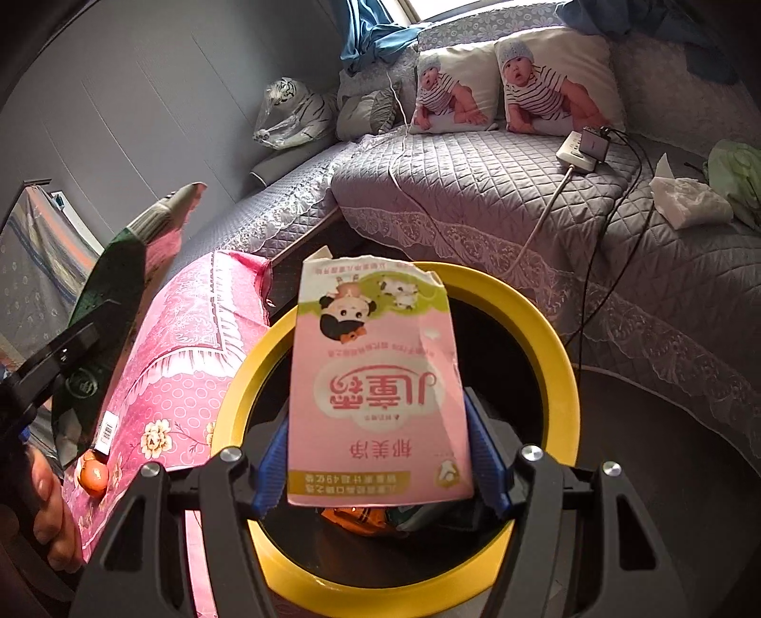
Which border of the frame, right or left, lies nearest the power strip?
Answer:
right
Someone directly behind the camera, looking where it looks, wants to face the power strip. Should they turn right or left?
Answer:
right
